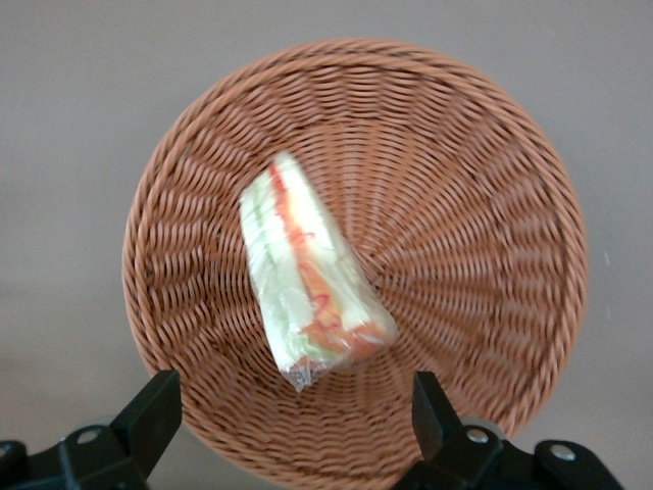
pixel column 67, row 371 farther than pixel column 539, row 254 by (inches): 2.4
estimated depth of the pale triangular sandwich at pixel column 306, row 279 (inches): 7.5
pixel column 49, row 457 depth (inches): 4.0
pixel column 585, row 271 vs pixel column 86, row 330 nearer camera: pixel column 585, row 271
